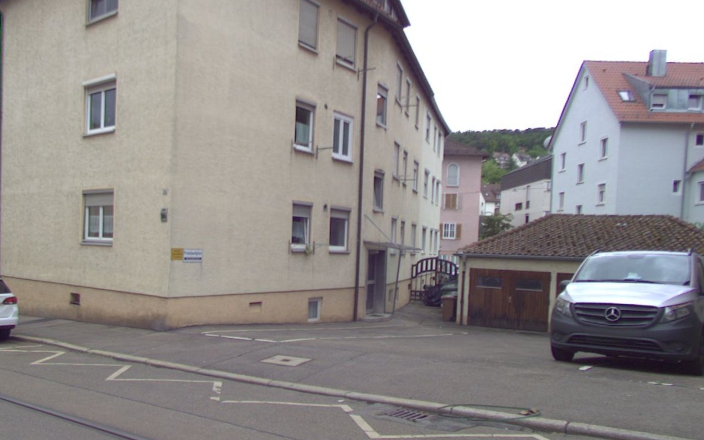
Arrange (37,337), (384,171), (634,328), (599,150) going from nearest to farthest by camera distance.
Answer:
(634,328)
(37,337)
(384,171)
(599,150)

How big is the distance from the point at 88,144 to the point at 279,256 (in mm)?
5766

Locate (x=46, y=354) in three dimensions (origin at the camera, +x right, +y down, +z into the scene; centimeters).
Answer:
(-561, 239, 992)

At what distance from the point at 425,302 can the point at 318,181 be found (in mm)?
11470

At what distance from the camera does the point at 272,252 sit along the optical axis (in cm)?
1545

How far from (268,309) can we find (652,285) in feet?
30.1

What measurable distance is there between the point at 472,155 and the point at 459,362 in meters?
51.1

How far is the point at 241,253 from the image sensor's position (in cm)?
1438

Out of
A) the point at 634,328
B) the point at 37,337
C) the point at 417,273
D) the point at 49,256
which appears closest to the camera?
the point at 634,328

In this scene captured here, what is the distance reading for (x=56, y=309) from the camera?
1500cm

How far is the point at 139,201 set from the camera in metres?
13.1

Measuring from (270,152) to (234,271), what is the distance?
3.34m

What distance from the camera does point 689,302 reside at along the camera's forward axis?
845 cm

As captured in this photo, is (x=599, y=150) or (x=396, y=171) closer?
(x=396, y=171)

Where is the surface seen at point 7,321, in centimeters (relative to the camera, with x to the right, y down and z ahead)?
(-725, 205, 1128)

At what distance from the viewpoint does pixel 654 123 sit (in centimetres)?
3845

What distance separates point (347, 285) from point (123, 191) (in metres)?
7.81

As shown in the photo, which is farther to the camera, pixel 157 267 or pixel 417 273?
pixel 417 273

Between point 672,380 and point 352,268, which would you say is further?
point 352,268

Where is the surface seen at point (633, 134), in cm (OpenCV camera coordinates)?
(1671, -490, 3848)

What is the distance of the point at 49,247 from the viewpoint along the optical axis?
602 inches

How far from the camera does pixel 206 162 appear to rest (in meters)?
13.4

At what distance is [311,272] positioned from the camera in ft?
55.6
